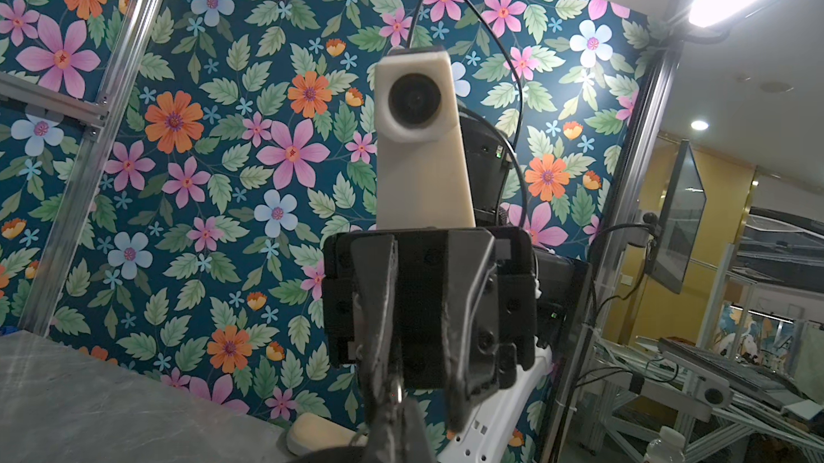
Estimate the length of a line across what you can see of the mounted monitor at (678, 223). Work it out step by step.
Actual size ~ 20.2 cm
Endpoints: (661, 284), (695, 164)
Size in pixels = sqrt((695 - 661)**2 + (284 - 164)**2) = 125 px
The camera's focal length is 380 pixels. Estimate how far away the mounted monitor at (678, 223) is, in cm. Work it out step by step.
Distance = focal length * actual size / size in pixels = 380 * 20.2 / 125 = 61.4 cm
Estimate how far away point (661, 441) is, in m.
0.742
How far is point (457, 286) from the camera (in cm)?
13.7
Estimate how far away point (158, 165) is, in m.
0.756
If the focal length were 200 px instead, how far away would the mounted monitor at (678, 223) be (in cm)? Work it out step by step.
Distance = focal length * actual size / size in pixels = 200 * 20.2 / 125 = 32.3 cm
